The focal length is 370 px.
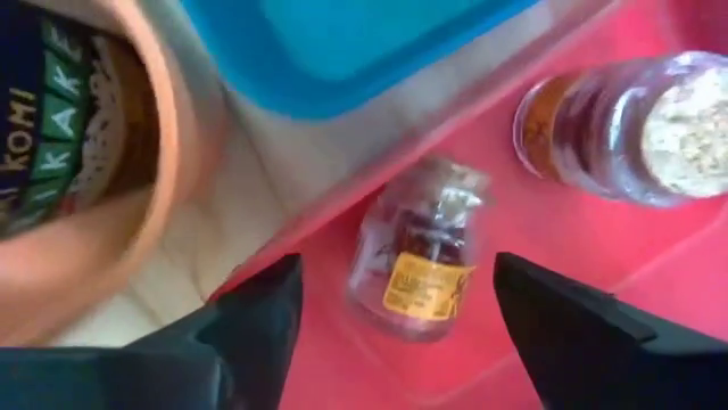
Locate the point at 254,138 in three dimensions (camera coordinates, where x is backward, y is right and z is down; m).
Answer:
(-0.139, -0.043, -0.026)

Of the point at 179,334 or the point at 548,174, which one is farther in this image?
the point at 548,174

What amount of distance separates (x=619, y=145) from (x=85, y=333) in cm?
20.5

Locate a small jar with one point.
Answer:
[420, 268]

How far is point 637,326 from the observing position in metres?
0.06

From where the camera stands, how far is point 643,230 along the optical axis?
0.520 feet

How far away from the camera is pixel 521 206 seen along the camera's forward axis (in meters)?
0.15

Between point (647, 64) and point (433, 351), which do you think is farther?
point (433, 351)

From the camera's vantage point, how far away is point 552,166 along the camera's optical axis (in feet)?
0.40

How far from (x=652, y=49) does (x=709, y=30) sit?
20mm

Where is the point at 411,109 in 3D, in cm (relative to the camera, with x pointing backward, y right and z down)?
(-14.0, 1.6, -3.7)

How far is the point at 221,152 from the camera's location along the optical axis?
0.14 meters

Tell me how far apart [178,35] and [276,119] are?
0.04 meters

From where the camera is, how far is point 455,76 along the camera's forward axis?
0.14m

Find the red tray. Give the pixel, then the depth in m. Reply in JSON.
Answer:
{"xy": [546, 246], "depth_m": 0.157}

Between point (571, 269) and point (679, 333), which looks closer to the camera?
point (679, 333)

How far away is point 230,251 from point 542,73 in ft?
0.46

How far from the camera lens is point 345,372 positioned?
0.546 feet

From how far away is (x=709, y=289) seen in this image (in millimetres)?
149
